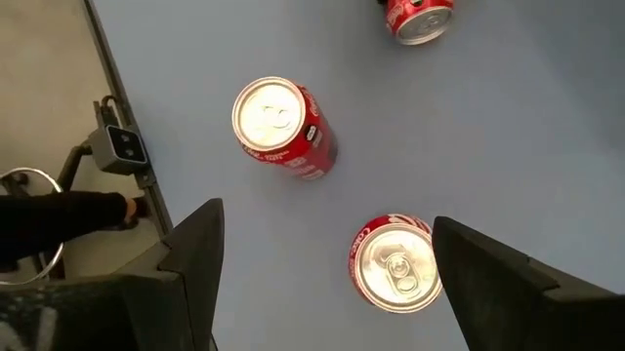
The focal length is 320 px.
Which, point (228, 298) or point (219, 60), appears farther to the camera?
point (219, 60)

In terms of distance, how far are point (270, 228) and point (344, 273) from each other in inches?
3.42

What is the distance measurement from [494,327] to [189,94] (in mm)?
381

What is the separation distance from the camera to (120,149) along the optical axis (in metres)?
0.32

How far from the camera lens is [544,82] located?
0.975 feet

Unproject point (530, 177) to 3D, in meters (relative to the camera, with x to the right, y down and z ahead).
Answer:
(0.195, 0.001, 0.287)

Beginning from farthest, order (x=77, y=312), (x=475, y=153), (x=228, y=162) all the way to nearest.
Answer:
(x=228, y=162), (x=475, y=153), (x=77, y=312)

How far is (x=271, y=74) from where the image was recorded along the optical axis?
35.6 centimetres

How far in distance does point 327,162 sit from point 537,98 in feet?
0.68

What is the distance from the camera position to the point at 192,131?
0.36 m

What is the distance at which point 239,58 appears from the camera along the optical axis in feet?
1.20

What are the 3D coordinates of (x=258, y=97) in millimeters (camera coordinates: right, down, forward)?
(-41, -55, 217)

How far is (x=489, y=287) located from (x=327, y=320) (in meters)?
0.25

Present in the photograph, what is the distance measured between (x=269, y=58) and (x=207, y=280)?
1.059ft

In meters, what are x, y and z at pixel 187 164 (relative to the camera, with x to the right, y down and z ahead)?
(-0.146, -0.015, 0.356)

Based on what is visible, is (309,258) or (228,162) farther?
(228,162)

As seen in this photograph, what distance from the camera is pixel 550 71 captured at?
29.7 centimetres

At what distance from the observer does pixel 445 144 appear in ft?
1.01

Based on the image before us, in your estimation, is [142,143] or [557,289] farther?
[142,143]

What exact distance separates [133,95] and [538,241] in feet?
1.53

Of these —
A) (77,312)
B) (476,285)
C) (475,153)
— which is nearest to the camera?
(77,312)

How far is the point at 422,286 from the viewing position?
0.19 meters

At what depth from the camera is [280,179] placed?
33.5 centimetres
